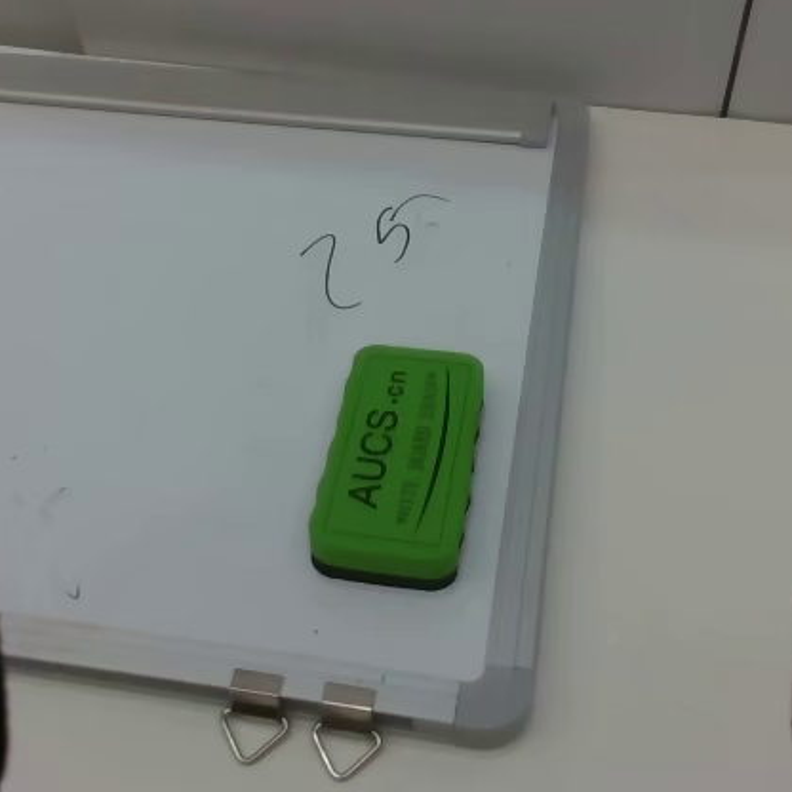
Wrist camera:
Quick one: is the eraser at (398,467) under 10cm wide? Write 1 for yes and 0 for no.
1
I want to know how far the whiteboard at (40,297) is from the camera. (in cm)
56.7cm
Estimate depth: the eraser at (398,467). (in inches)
17.6in
